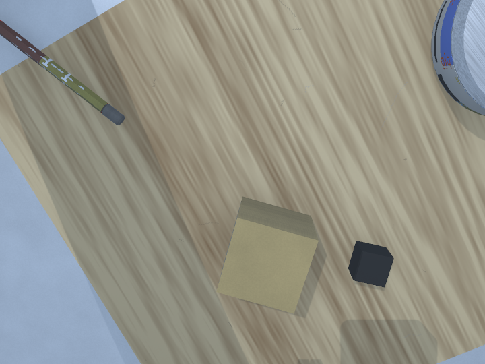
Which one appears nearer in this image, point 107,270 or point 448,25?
point 448,25

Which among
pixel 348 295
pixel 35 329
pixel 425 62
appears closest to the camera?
pixel 425 62

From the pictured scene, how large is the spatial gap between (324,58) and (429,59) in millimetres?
58

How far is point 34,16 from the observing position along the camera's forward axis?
0.250 m

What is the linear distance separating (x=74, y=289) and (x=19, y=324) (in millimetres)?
50

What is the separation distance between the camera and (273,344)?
0.939 feet

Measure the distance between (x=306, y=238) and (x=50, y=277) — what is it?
0.174 meters

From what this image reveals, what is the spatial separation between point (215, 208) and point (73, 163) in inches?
3.60

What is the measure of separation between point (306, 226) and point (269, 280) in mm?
36

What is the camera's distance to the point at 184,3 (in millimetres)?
243

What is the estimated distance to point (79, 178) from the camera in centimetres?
27.0

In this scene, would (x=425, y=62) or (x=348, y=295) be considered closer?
(x=425, y=62)

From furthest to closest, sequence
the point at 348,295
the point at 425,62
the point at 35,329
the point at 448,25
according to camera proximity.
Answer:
the point at 35,329 > the point at 348,295 > the point at 425,62 > the point at 448,25

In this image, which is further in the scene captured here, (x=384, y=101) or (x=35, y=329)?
(x=35, y=329)

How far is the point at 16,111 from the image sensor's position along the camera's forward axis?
0.263 meters

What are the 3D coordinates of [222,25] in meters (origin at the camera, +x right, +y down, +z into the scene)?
(-0.011, -0.088, 0.244)

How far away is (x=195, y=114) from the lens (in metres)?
0.256

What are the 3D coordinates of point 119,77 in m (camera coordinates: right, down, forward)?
(-0.071, -0.061, 0.254)

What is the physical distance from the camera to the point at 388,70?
24.4 cm

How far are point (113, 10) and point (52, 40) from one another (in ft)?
0.134

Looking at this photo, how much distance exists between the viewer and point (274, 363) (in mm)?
289

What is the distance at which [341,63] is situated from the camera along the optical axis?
245 mm

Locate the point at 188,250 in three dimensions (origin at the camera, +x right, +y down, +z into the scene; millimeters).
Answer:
(-34, 43, 275)
